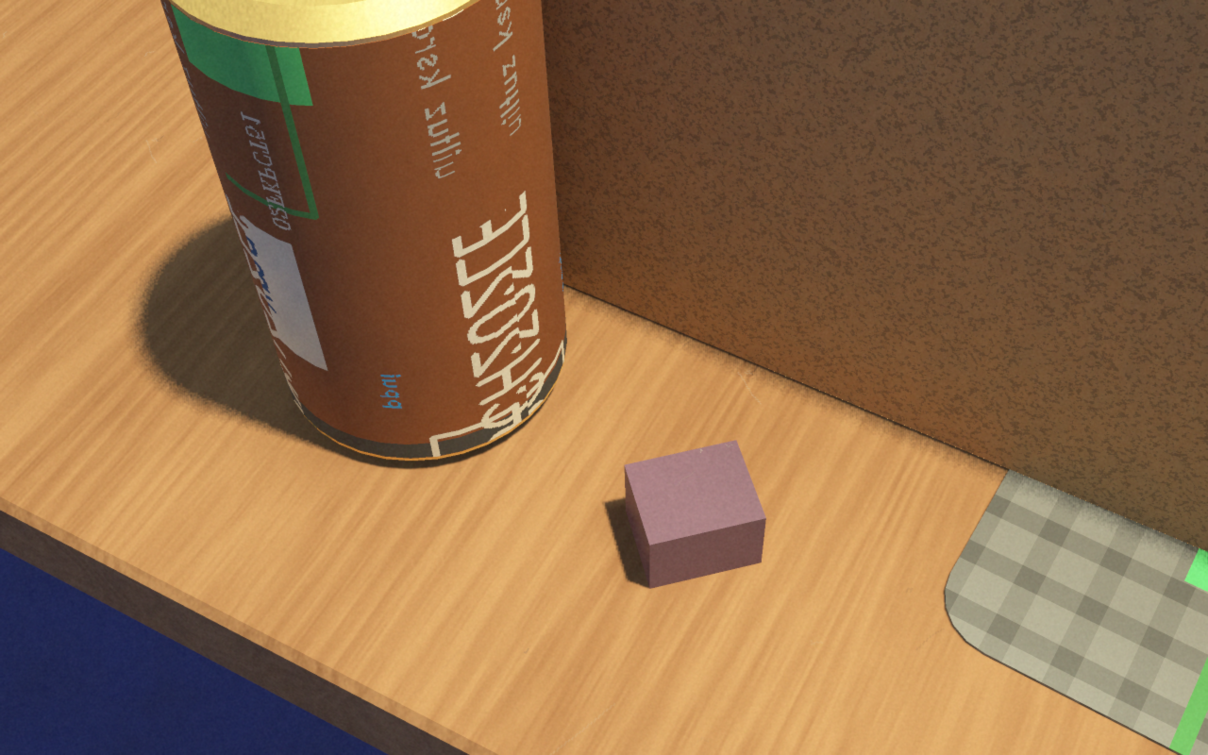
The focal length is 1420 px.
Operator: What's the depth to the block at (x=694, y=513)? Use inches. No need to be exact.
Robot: About 11 inches
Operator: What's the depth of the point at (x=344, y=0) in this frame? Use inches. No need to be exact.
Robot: About 9 inches
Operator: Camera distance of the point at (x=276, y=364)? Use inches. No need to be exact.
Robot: About 13 inches
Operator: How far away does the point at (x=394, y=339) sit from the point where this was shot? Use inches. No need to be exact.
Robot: About 11 inches
